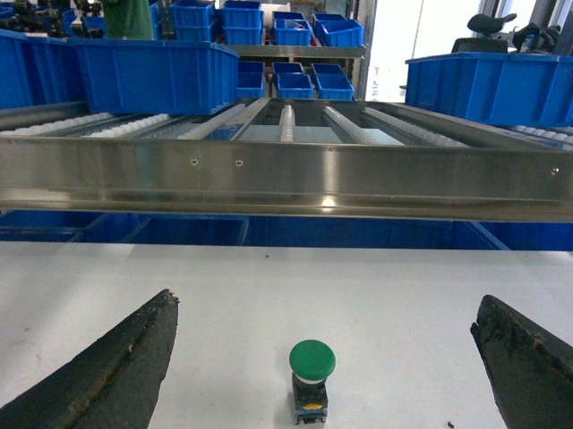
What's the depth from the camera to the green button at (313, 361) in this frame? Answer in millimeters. 281 millimeters from the camera.
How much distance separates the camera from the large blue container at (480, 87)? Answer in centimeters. Close to 87.5 centimeters.
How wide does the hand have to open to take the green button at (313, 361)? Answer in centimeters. I'd say 3.6 centimeters.
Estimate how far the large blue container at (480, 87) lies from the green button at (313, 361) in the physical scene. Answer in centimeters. 86.4 centimeters
